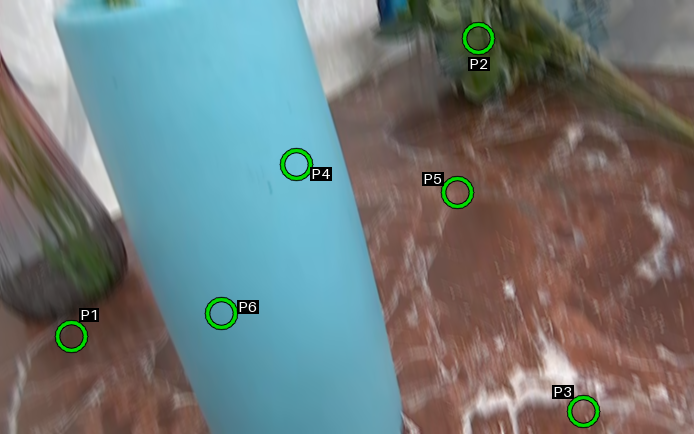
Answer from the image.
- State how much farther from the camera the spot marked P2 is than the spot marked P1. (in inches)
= 7.8
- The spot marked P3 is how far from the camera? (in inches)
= 10.6
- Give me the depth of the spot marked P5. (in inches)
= 18.8
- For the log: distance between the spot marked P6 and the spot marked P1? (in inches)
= 10.9
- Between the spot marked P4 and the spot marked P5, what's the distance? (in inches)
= 12.7
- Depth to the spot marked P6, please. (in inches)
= 7.4
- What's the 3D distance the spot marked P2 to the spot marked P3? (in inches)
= 16.8
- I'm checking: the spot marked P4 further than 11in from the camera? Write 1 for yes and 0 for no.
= 0
